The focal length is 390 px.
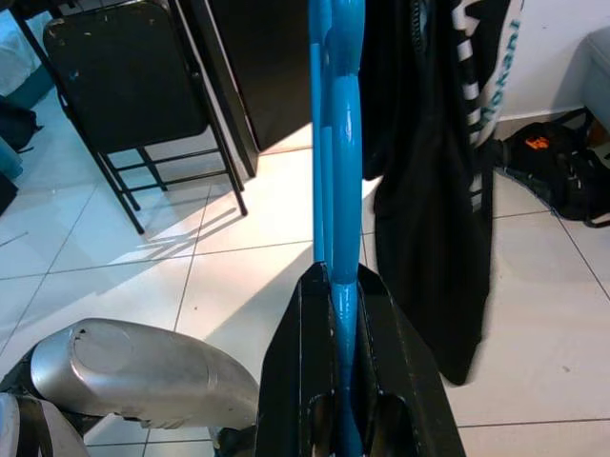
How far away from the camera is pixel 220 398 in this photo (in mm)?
419

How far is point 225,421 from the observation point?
1.492 feet

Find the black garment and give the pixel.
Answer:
(433, 163)

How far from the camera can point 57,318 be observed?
1177 mm

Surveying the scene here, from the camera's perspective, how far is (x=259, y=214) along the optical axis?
1.31 meters

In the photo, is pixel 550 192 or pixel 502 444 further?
pixel 550 192

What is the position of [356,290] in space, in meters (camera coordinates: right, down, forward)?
(0.012, 0.015, 0.082)

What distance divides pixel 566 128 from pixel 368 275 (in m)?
1.34

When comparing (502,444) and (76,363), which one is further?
(502,444)

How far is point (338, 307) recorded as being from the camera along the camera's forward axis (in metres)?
0.08

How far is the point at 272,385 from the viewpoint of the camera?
0.07m

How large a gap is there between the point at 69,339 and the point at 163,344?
8.4cm

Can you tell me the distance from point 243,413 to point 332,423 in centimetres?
45.6

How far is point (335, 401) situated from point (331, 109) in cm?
5.6

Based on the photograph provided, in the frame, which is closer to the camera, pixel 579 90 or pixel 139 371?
pixel 139 371

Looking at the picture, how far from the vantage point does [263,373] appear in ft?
0.25

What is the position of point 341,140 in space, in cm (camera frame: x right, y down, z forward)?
(0.8, -1.6, 7.6)

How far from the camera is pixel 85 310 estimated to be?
1176 millimetres
